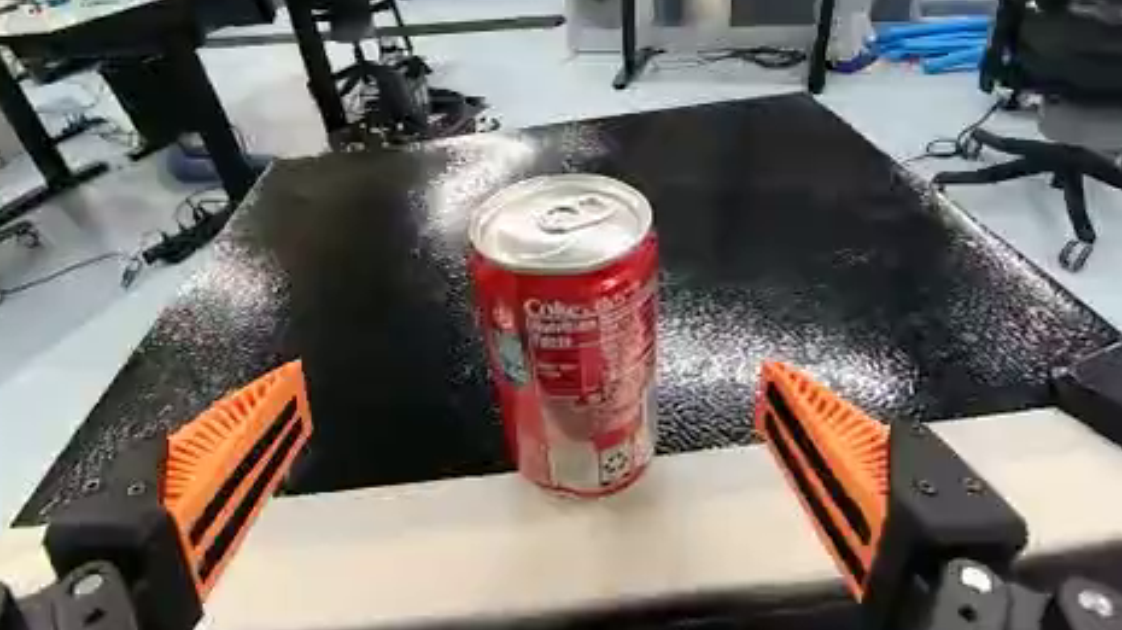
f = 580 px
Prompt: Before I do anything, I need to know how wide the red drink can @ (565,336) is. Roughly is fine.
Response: Around 0.05 m, I'd say.

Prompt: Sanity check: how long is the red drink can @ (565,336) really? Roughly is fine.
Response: Roughly 0.11 m.

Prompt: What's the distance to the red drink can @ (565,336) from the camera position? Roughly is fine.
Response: Estimated at 0.16 m.

